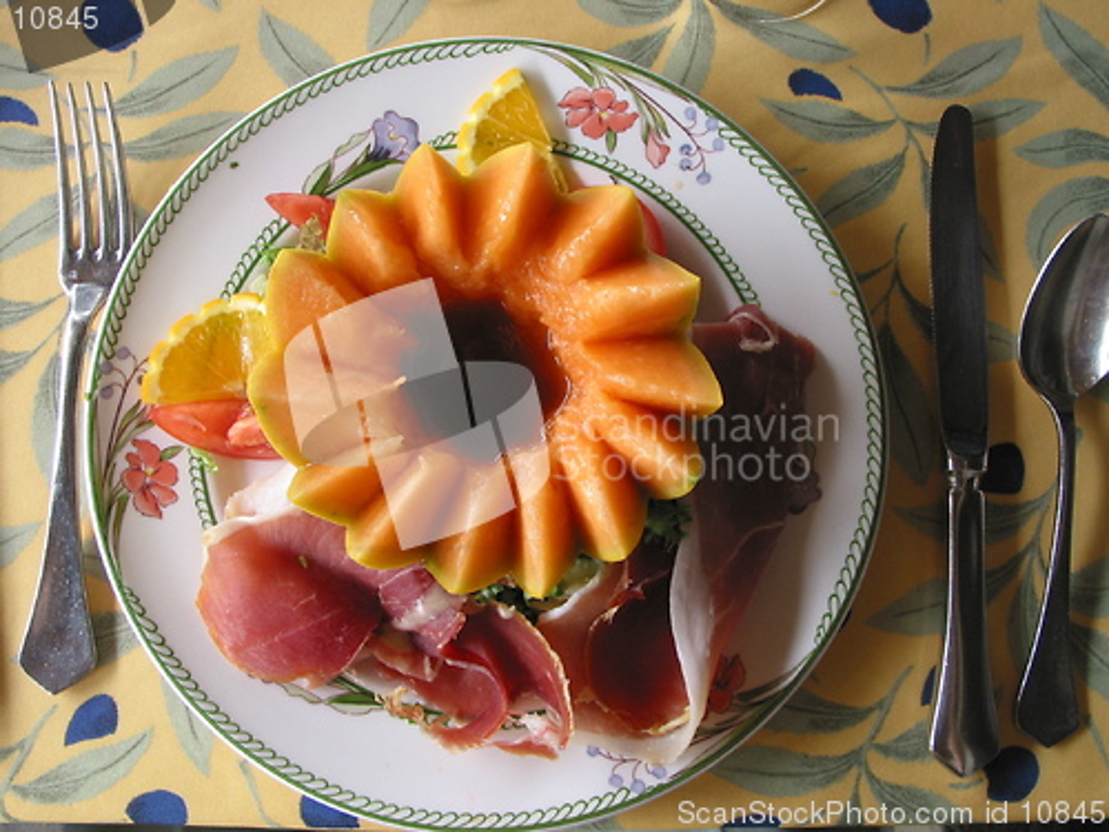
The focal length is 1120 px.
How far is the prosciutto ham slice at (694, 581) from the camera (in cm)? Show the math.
Opposite edges: (782, 325), (625, 756)
True span ≈ 15.4 cm
Apparent span = √((782 − 625)² + (756 − 325)²) = 459 px
Distance = focal length × true span ÷ apparent span = 1120 × 15.4 ÷ 459 = 37.6 cm
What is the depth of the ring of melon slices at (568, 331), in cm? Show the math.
Opposite edges: (247, 387), (720, 387)
True span ≈ 13.6 cm
Apparent span = 720 − 247 = 473 px
Distance = focal length × true span ÷ apparent span = 1120 × 13.6 ÷ 473 = 32.2 cm
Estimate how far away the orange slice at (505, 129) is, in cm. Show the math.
Opposite edges: (511, 69), (566, 190)
True span ≈ 4.5 cm
Apparent span = √((566 − 511)² + (190 − 69)²) = 133 px
Distance = focal length × true span ÷ apparent span = 1120 × 4.5 ÷ 133 = 37.9 cm
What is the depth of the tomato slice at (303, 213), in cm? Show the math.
Opposite edges: (265, 200), (333, 211)
True span ≈ 2.4 cm
Apparent span = √((333 − 265)² + (211 − 200)²) = 69 px
Distance = focal length × true span ÷ apparent span = 1120 × 2.4 ÷ 69 = 39.0 cm
